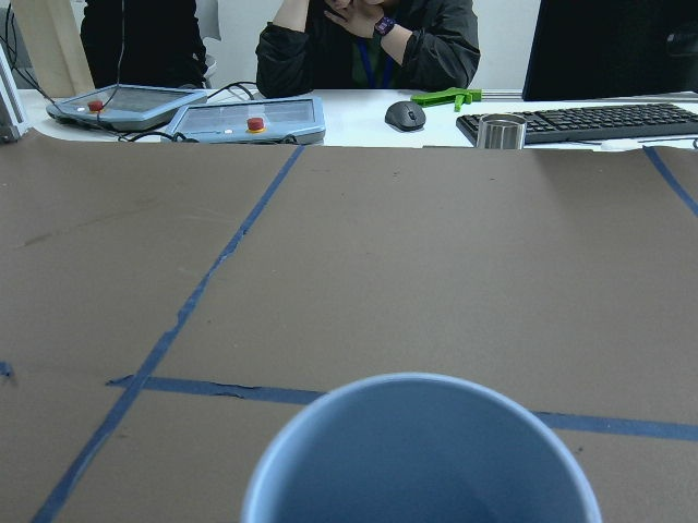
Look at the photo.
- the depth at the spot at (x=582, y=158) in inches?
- about 22.3 inches
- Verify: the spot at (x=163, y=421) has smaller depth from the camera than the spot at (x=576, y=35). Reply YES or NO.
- YES
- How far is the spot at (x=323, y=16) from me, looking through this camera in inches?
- about 47.4 inches
